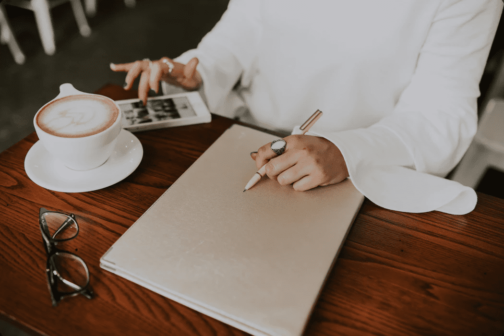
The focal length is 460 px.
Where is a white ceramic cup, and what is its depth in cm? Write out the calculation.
Position in the image: (80, 144)
Edge pixels: (35, 114), (111, 153)
Size in the image = √((111 - 35)² + (153 - 114)²) = 85 px
True size ≈ 10.6 cm
Distance = focal length × true size / size in the image = 460 × 10.6 / 85 = 57.4 cm
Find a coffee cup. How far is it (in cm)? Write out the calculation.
Position in the image: (78, 127)
Edge pixels: (37, 112), (116, 141)
Size in the image = √((116 - 37)² + (141 - 112)²) = 84 px
True size ≈ 10.6 cm
Distance = focal length × true size / size in the image = 460 × 10.6 / 84 = 58.0 cm
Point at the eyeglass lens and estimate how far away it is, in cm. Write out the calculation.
Position in the image: (69, 272)
Edge pixels: (57, 252), (80, 289)
Size in the image = √((80 - 57)² + (289 - 252)²) = 44 px
True size ≈ 4.9 cm
Distance = focal length × true size / size in the image = 460 × 4.9 / 44 = 51.2 cm
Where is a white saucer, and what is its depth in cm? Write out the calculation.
Position in the image: (84, 179)
Edge pixels: (28, 174), (140, 160)
Size in the image = √((140 - 28)² + (174 - 160)²) = 113 px
True size ≈ 15.2 cm
Distance = focal length × true size / size in the image = 460 × 15.2 / 113 = 61.9 cm
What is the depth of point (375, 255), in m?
0.555
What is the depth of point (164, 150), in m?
0.686
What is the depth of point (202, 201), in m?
0.578
